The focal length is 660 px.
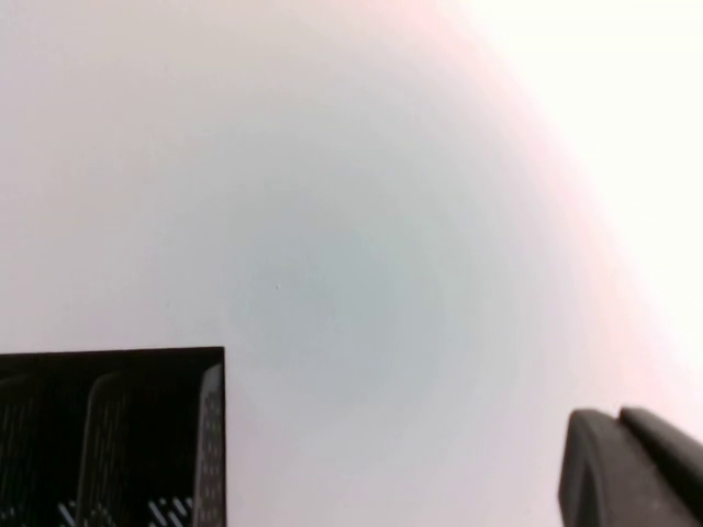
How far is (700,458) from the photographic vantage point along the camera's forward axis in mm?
93

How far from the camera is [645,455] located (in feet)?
0.31

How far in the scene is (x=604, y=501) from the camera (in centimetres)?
8.3

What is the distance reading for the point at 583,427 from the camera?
0.347 ft

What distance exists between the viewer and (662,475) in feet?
0.30

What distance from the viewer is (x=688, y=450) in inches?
3.78

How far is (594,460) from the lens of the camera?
0.09 metres
